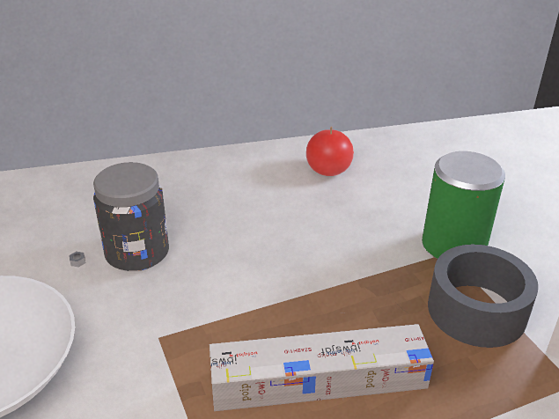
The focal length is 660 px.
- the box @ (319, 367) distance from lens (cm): 57.9
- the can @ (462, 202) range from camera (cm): 69.4
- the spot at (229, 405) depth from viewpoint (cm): 58.5
